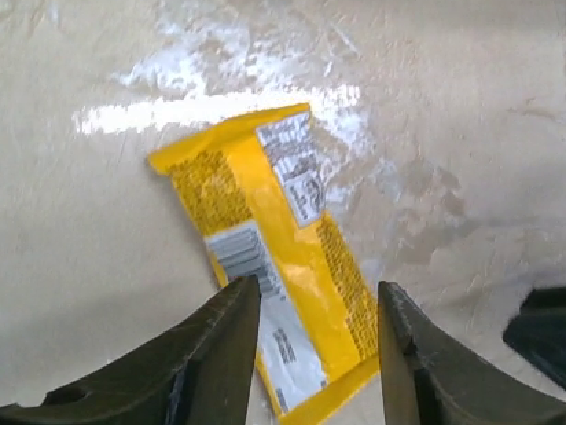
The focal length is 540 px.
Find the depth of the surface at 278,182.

Roughly 206 mm.

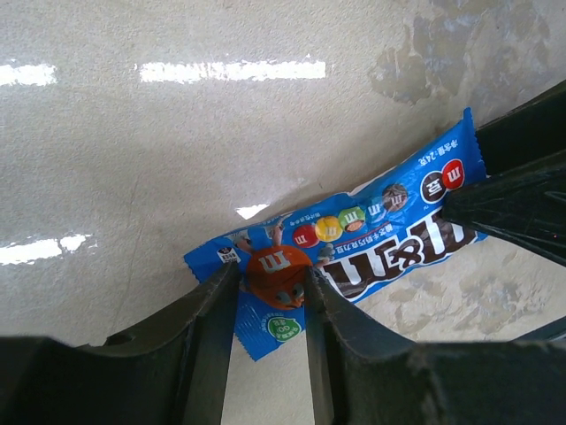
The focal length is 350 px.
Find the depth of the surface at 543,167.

Roughly 120 mm.

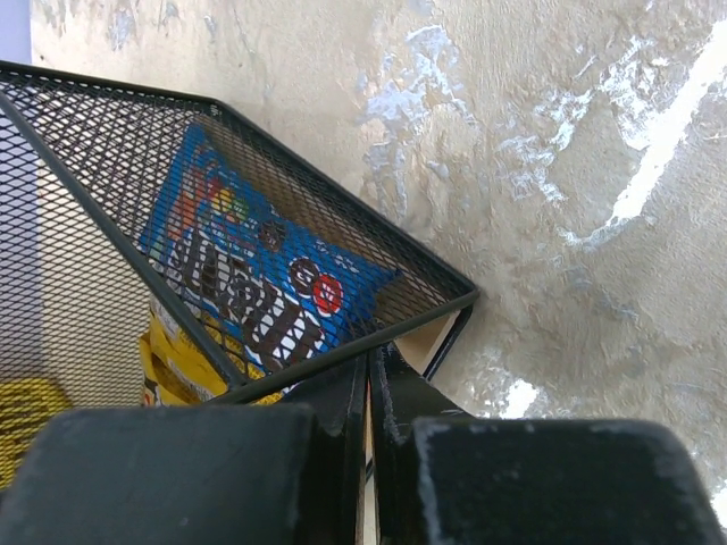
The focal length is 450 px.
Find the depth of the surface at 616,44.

Roughly 115 mm.

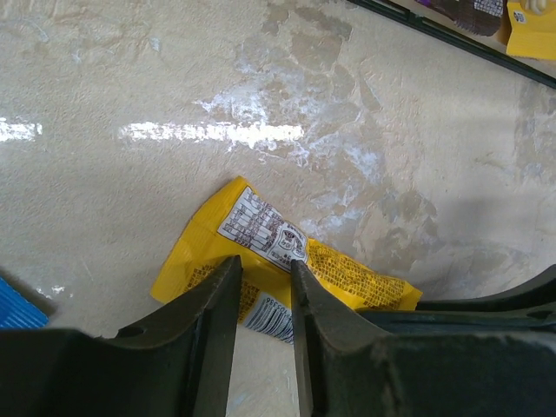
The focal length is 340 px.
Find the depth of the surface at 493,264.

Roughly 252 mm.

